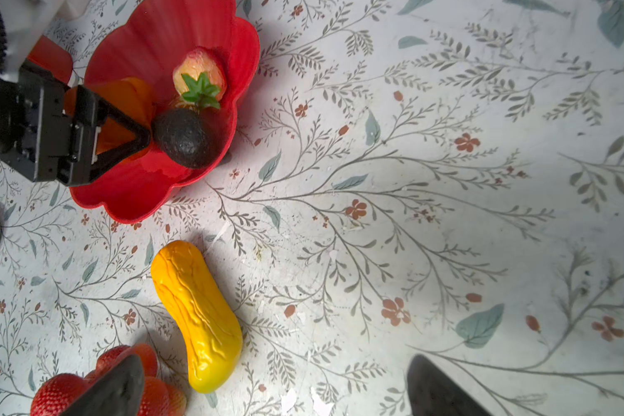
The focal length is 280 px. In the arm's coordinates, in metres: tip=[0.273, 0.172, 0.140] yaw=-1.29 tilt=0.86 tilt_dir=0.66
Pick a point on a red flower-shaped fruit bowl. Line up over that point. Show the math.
Red flower-shaped fruit bowl: at (178, 21)
Where the gripper would land: (342, 336)
Gap right in the picture: about -0.154 m
Gap up in the picture: about 0.315 m
Picture right, in the arm's axes = (cos(yaw), sin(yaw)) = (cos(-1.29), sin(-1.29)) = (0.277, -0.961)
Picture up, in the arm's axes = (-sin(yaw), cos(yaw)) = (0.961, 0.277)
Move = gap right * picture right + gap up * picture up = -0.154 * (0.277, -0.961) + 0.315 * (0.961, 0.277) = (0.260, 0.235) m
Target = tip + move = (0.273, 0.172) + (0.260, 0.235) = (0.533, 0.407) m
Length of the move = sqrt(0.260^2 + 0.235^2) = 0.350 m
Lined up before moving (within 0.02 m)? 0.350 >= 0.02, so no
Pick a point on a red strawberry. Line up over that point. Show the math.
Red strawberry: at (62, 390)
Where the gripper would land: (342, 336)
Gap right in the picture: about -0.177 m
Gap up in the picture: about -0.029 m
Picture right, in the arm's axes = (cos(yaw), sin(yaw)) = (cos(-1.29), sin(-1.29)) = (0.277, -0.961)
Picture up, in the arm's axes = (-sin(yaw), cos(yaw)) = (0.961, 0.277)
Move = gap right * picture right + gap up * picture up = -0.177 * (0.277, -0.961) + (-0.029) * (0.961, 0.277) = (-0.077, 0.162) m
Target = tip + move = (0.273, 0.172) + (-0.077, 0.162) = (0.196, 0.334) m
Length of the move = sqrt((-0.077)^2 + 0.162^2) = 0.179 m
Lined up before moving (within 0.02 m)? 0.179 >= 0.02, so no
